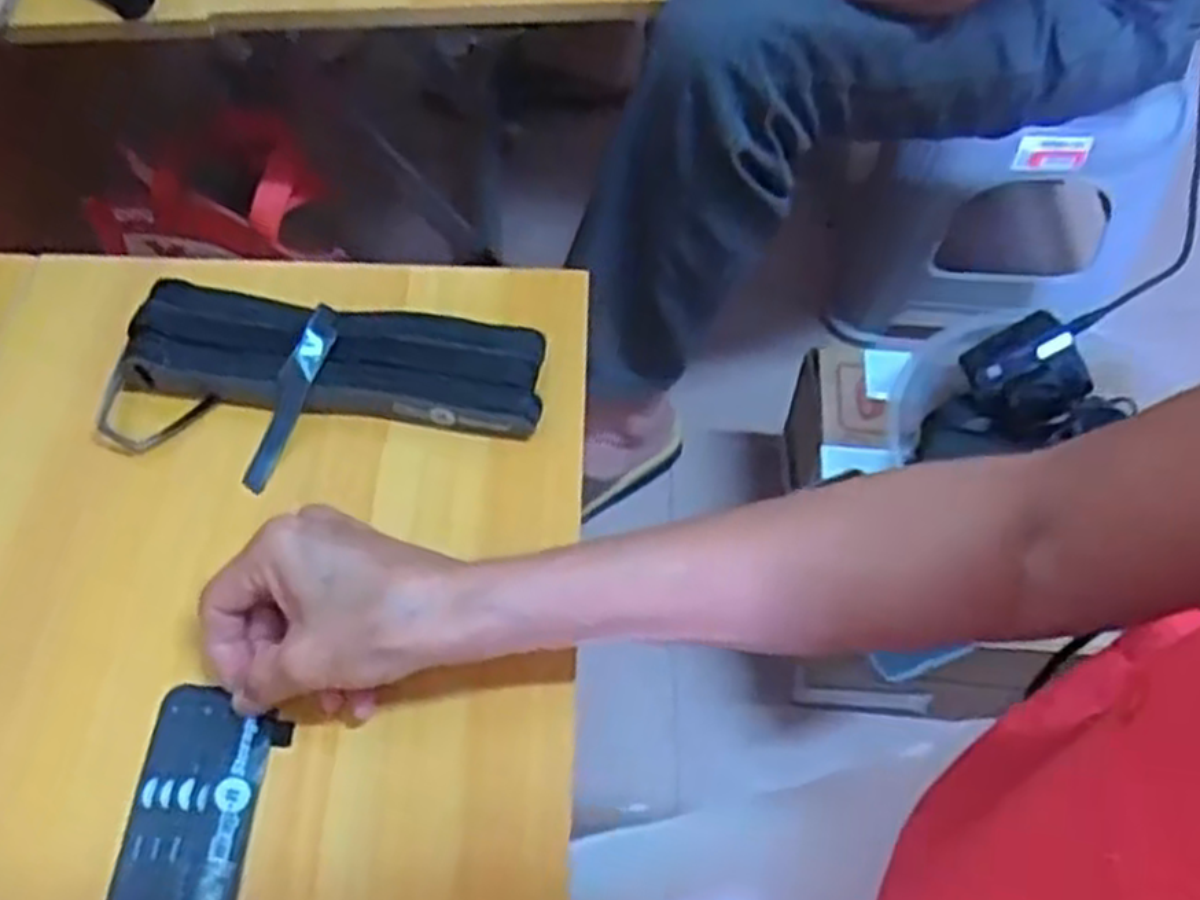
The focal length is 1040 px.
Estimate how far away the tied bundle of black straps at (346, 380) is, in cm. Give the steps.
Endpoints: (113, 372), (536, 429)
Physical size ≈ 20.4 cm
Apparent size = sqrt((536 - 113)^2 + (429 - 372)^2) = 427 px
Depth = focal length * physical size / apparent size = 1040 * 20.4 / 427 = 49.7 cm
